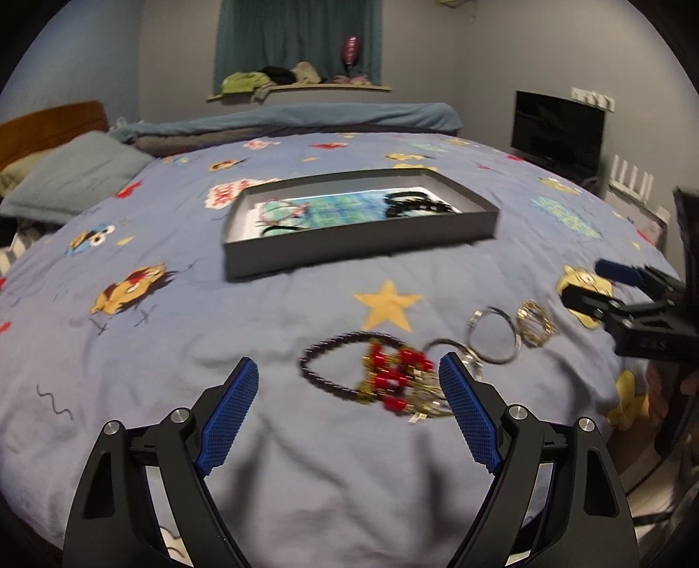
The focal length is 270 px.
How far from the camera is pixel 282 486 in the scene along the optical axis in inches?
4.21

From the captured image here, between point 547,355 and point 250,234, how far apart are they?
1.065 feet

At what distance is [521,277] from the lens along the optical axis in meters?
0.22

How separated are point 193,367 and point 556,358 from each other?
0.859 ft

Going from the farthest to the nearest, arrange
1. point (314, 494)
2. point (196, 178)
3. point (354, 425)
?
1. point (196, 178)
2. point (354, 425)
3. point (314, 494)

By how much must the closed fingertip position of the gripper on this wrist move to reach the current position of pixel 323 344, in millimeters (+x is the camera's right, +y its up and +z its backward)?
(-16, -2, -41)

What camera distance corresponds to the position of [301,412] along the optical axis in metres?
0.14

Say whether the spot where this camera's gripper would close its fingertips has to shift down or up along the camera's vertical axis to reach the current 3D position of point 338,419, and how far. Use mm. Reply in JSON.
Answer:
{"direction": "down", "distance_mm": 39}

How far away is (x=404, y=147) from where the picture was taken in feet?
2.53

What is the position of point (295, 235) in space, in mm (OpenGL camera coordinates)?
(-45, 44, -218)

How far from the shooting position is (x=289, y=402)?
0.14 meters

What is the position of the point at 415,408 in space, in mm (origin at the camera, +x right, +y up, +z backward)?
(39, -71, -145)

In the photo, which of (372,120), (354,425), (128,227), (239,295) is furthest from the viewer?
(372,120)

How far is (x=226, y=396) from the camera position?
3.16 inches

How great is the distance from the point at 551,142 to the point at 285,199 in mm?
1677

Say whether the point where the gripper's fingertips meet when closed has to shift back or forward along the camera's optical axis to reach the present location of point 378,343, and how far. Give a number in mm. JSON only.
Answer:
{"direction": "forward", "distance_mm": 44}

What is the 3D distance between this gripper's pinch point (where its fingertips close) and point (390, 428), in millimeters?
51

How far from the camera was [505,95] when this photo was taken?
137.2 centimetres

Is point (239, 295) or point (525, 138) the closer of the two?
point (239, 295)

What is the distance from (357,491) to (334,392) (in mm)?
61

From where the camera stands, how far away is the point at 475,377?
0.16 m

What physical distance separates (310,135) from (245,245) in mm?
1037

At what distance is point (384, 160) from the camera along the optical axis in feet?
1.97

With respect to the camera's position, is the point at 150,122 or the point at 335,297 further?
the point at 150,122

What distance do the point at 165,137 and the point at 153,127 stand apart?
0.380 ft

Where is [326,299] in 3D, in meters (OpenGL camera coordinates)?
(-0.017, -0.008, -0.202)

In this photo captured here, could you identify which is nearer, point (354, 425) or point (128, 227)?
point (354, 425)
